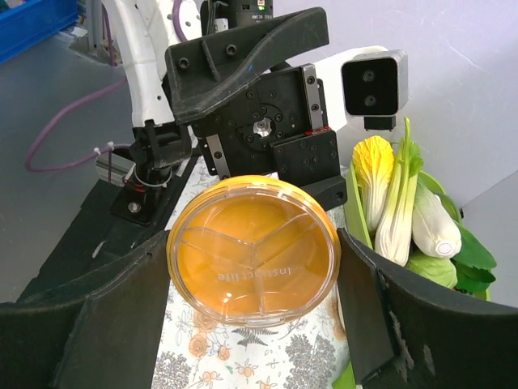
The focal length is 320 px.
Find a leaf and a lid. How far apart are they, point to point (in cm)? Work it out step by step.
Leaf: at (473, 255), depth: about 59.5 cm
Lid: at (254, 245), depth: about 13.6 cm
Difference in the image plane: about 41.7 cm
Depth difference = 59.5 - 13.6 = 45.9 cm
Total distance = sqrt(difference in the image plane^2 + depth difference^2) = sqrt(41.7^2 + 45.9^2) = 62.0 cm
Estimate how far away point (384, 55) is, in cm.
21.6
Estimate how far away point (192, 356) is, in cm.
44.8
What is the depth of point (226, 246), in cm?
13.5
